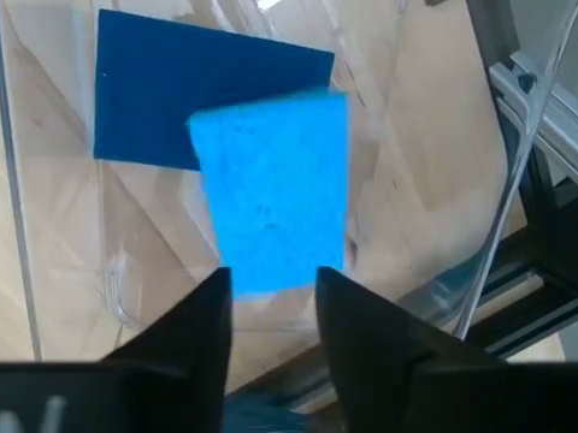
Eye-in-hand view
For the light blue sponge seen at (267, 197) to have a smaller x coordinate than the dark blue sponge seen at (165, 98), which way must the x-axis increase across the image: left or right? Answer: Left.
Tallying items from right to left across the image, does the dark blue sponge seen at (165, 98) get tallied before the light blue sponge seen at (267, 197)? Answer: No.
With a dark bar growing down from the image's top, would the light blue sponge seen at (267, 197) stay uncovered longer than the dark blue sponge seen at (165, 98)? Answer: Yes.
With a gradient filter shading the lower part of the frame, which of the dark blue sponge seen at (165, 98) or the light blue sponge seen at (267, 197) receives heavier shading? Answer: The light blue sponge.
